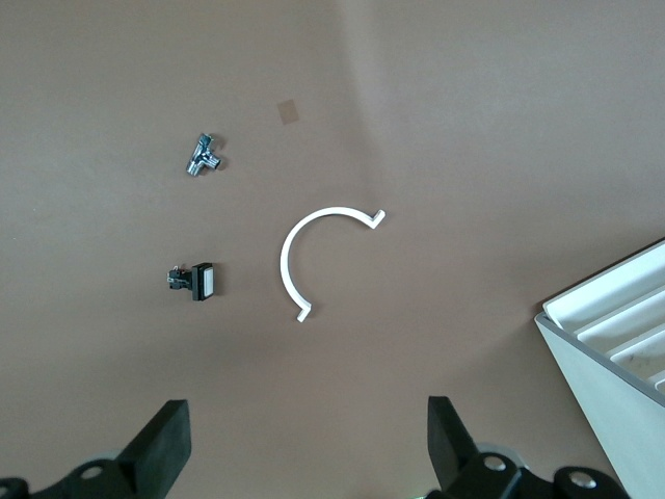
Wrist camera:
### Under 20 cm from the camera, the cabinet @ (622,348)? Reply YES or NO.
NO.

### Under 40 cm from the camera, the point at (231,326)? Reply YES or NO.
NO.

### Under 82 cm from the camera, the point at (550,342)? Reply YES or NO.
YES.

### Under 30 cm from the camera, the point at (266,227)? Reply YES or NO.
NO.

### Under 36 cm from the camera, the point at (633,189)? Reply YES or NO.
NO.

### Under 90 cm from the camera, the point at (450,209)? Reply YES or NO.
YES.

